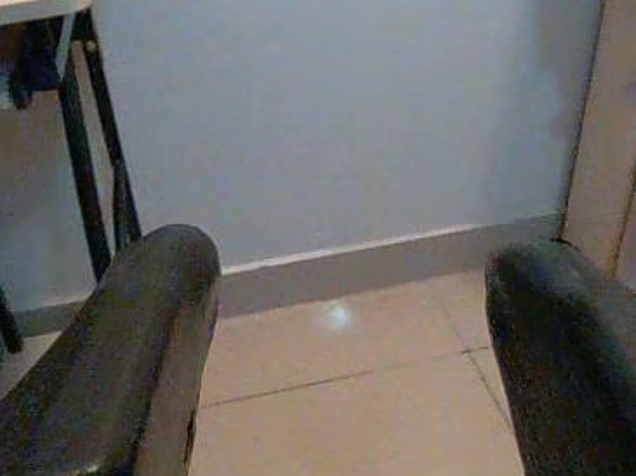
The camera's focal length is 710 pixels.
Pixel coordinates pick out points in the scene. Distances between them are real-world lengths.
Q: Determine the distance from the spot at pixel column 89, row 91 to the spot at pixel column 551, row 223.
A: 78.5 centimeters
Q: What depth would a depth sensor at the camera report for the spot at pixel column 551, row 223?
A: 122.3 centimeters
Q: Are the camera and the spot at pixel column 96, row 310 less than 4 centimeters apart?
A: nope
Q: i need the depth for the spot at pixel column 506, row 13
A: 96.9 centimeters
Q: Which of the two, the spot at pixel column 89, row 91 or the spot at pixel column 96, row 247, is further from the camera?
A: the spot at pixel column 89, row 91
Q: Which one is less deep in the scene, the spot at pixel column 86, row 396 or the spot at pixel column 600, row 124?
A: the spot at pixel column 86, row 396
